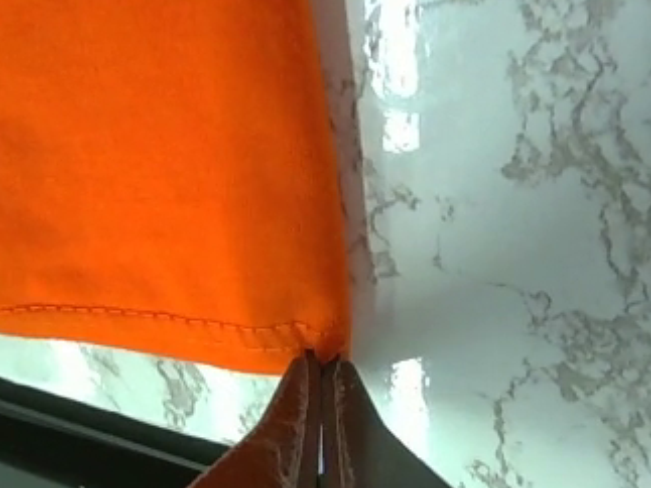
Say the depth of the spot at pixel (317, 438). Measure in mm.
Close to 104 mm.
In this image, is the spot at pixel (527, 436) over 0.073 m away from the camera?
yes
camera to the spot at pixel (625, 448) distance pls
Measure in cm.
Roughly 13.6 cm from the viewpoint.
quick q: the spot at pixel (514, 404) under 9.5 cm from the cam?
no
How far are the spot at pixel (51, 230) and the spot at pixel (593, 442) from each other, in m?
I get 0.107 m.
